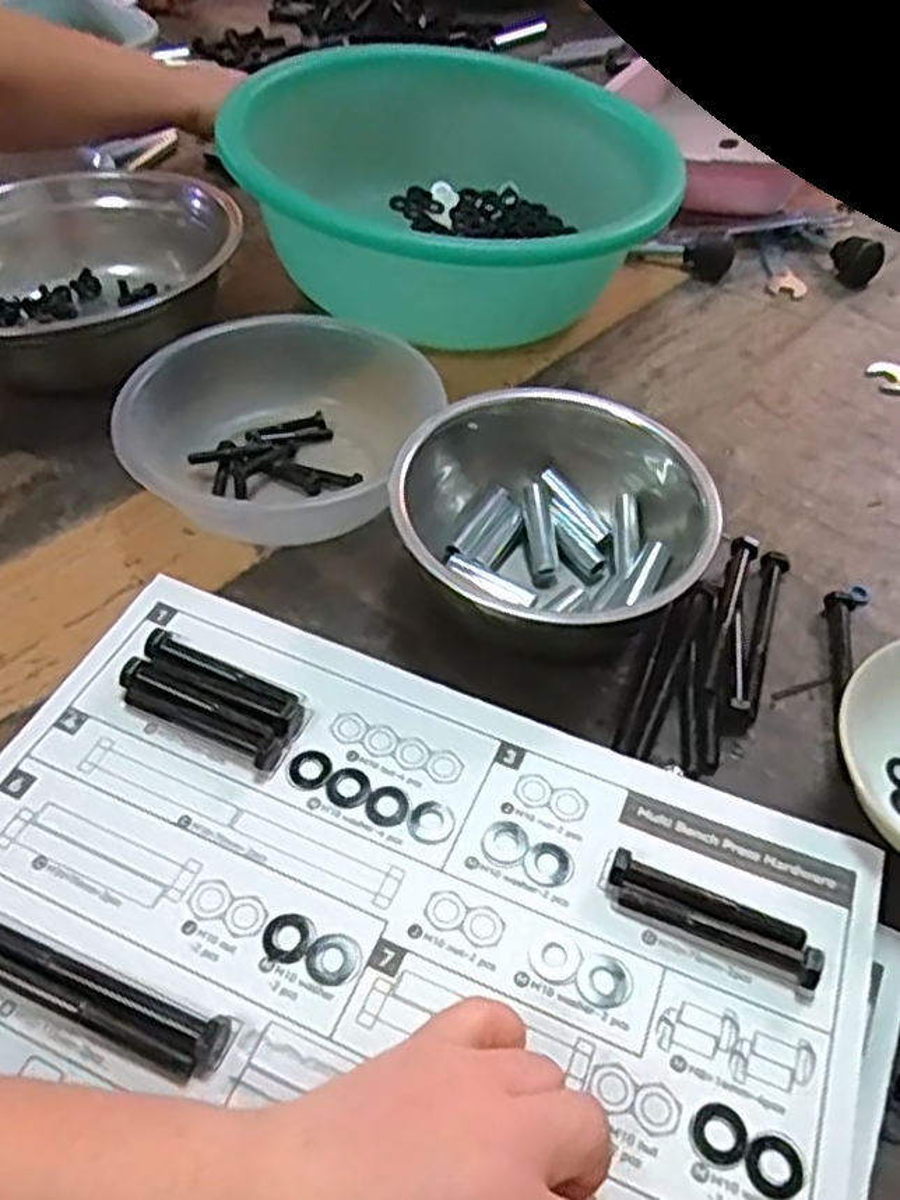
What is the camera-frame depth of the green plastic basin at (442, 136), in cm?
73.8
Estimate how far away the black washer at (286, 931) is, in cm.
36.4
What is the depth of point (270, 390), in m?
0.52
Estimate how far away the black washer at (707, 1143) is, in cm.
31.9
